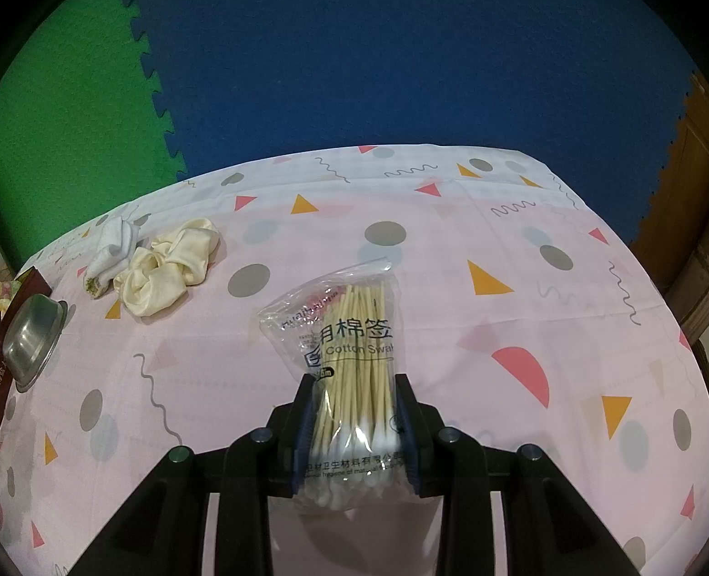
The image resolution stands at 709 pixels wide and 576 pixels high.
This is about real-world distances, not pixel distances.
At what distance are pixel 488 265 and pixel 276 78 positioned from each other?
34.1 centimetres

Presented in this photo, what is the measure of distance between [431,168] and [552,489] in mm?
318

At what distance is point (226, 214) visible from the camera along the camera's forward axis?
0.26 meters

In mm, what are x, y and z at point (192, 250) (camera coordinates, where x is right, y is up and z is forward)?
(-119, 30, 181)

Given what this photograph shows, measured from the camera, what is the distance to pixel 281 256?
0.20 metres

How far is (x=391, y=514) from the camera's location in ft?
0.28

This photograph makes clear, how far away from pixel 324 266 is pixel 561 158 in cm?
46.0

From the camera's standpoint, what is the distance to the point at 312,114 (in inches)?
12.65

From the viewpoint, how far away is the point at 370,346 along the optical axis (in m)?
0.11

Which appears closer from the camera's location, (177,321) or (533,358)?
(533,358)

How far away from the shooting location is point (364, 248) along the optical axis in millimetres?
196

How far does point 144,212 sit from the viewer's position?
0.990ft

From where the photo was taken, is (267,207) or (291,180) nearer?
(267,207)

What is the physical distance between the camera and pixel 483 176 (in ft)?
0.93

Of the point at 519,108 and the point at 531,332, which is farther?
the point at 519,108

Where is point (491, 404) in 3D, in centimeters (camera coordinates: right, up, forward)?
(6.4, -5.3, 11.1)

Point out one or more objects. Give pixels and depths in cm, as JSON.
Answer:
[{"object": "patterned table", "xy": [562, 339], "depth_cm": 13.1}]

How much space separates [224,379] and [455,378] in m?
0.12
